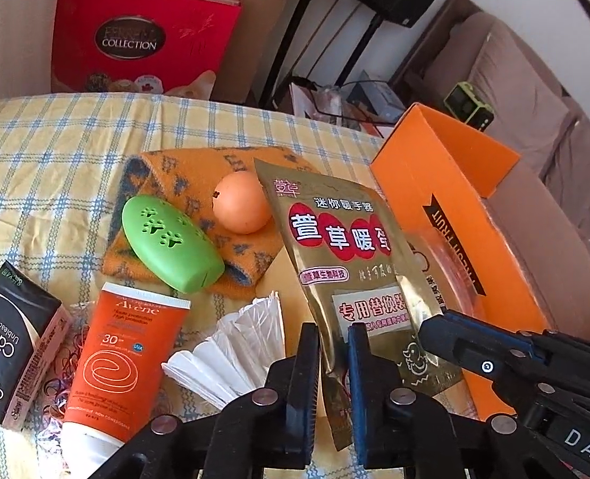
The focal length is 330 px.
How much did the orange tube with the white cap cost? Can't tell from the photo
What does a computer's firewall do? Filters network traffic
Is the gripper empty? No, it's holding a packet
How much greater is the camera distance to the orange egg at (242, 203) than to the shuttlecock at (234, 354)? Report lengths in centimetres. 6.4 centimetres
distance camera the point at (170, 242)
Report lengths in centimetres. 16.1 centimetres
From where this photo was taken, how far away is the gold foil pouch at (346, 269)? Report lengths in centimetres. 13.6 centimetres
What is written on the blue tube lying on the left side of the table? The tube on the left is orange, not blue, and the marking "3D" can be seen on it.
